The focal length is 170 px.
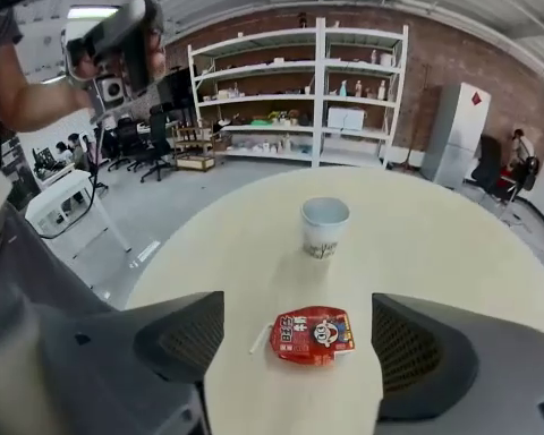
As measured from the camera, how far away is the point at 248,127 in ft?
8.057

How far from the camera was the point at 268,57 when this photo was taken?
2159 millimetres

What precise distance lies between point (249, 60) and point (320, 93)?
1.507 meters

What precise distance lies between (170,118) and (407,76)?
440.5cm

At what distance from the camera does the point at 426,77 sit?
1.539 meters

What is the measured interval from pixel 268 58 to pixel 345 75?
1.295 m

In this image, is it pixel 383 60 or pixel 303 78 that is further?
pixel 303 78

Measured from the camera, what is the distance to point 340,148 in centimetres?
271.8

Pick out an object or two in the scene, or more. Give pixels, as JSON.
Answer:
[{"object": "short white straw", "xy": [261, 338]}, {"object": "cup", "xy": [323, 227]}, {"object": "packet", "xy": [314, 335]}]

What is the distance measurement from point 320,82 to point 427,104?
73.58 inches

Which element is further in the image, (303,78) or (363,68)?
(303,78)

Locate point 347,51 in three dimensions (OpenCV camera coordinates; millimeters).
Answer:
(1059, -2439, 1731)

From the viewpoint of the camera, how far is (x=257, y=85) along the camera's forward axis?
2.420 m

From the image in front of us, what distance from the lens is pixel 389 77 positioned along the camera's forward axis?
1.640 m

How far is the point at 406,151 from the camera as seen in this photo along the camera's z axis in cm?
234.7

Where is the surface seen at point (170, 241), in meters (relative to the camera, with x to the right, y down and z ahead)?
(-0.239, 0.059, 0.380)

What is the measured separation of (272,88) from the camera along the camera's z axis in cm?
239.0
